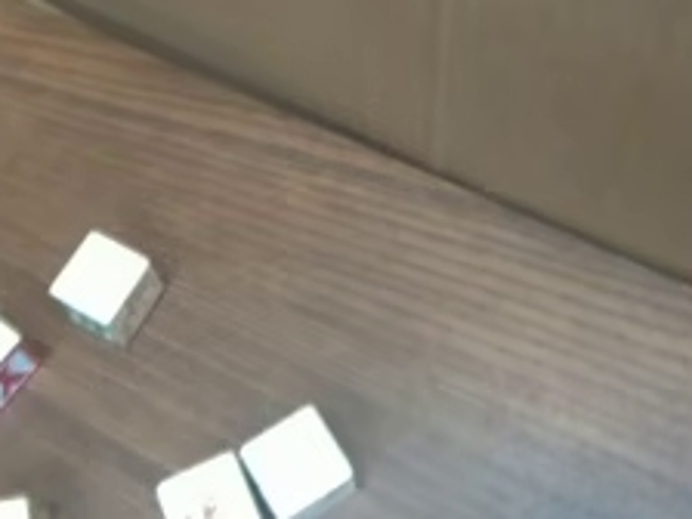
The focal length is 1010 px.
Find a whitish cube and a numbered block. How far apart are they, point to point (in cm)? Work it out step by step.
Whitish cube: at (298, 464), depth ≈ 35.6 cm
Numbered block: at (208, 505), depth ≈ 35.2 cm
Gap across the image ≈ 3.4 cm
Depth gap = 35.6 − 35.2 = 0.4 cm
Straight-line distance = √(gap across the image² + depth gap²) = √(3.4² + 0.4²) = 3.4 cm
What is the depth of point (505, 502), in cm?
37.1
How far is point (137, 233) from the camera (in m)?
0.445
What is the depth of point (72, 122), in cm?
48.0
